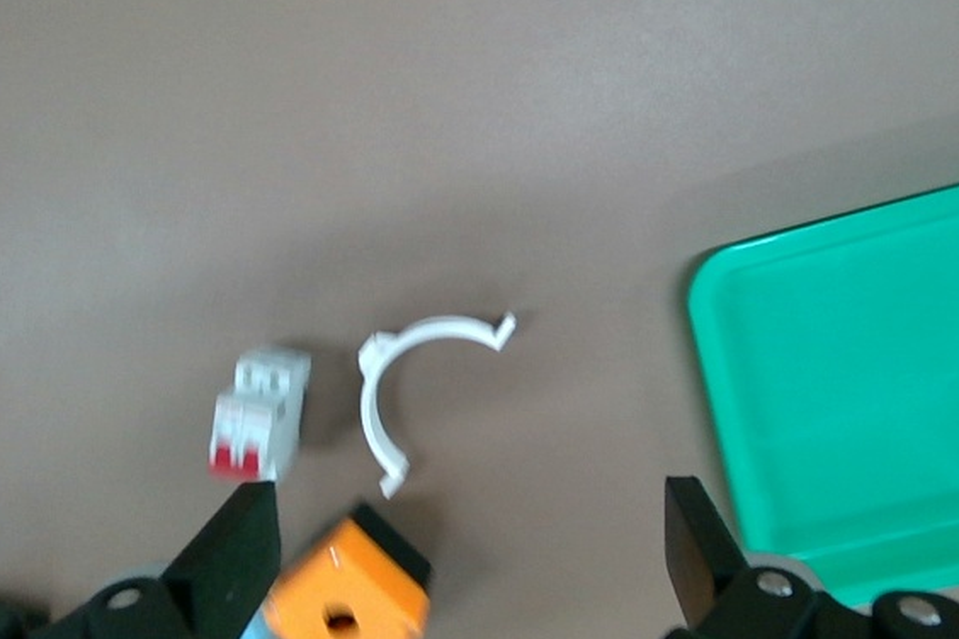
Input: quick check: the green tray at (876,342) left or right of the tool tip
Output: right
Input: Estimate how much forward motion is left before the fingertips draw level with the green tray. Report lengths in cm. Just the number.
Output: 27.2
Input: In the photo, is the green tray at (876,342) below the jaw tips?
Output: no
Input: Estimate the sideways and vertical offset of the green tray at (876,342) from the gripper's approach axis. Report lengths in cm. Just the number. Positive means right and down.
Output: (25.6, 3.4)
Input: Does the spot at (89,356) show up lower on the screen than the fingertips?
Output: no
